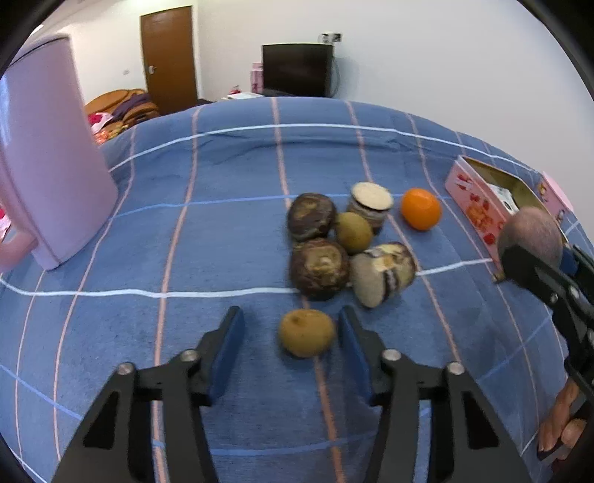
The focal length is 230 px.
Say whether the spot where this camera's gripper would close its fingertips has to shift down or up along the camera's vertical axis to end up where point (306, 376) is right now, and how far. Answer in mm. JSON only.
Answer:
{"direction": "down", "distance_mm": 28}

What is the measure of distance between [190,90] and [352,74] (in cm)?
331.9

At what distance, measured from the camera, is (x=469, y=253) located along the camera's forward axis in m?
0.164

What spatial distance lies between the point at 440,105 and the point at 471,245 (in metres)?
1.137

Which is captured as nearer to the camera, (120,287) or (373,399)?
(373,399)

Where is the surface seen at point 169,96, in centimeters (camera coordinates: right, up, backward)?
(-204.7, 266.7, -274.8)

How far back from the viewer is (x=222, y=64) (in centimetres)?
216.5

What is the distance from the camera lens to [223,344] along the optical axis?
0.085 metres

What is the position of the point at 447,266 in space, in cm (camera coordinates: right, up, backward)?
(12.9, -1.0, -15.4)

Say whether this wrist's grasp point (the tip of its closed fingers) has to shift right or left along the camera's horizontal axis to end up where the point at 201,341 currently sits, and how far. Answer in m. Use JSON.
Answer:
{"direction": "left", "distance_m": 0.037}

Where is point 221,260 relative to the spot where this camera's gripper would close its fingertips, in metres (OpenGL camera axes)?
(-0.046, 0.031, -0.018)

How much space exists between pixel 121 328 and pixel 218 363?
87mm

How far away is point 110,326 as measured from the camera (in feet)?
0.356

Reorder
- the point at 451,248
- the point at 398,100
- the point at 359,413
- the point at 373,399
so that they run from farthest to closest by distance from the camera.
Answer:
1. the point at 398,100
2. the point at 451,248
3. the point at 359,413
4. the point at 373,399

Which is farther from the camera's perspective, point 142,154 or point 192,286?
point 142,154

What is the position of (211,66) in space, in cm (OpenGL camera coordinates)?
(-118.8, 281.5, -239.1)

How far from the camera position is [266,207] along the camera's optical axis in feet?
0.610

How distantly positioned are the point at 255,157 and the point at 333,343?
7.30 inches

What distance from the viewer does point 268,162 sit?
214 mm

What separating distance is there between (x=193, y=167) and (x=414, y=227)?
223 mm

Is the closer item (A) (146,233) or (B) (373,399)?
(B) (373,399)

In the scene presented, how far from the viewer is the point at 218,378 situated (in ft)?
0.235

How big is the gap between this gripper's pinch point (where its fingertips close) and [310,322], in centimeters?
2.8

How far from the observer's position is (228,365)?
0.085 m

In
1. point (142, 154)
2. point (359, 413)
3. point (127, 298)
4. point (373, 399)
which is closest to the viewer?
point (373, 399)

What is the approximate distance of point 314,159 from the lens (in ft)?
0.717

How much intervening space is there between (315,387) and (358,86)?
157.4cm
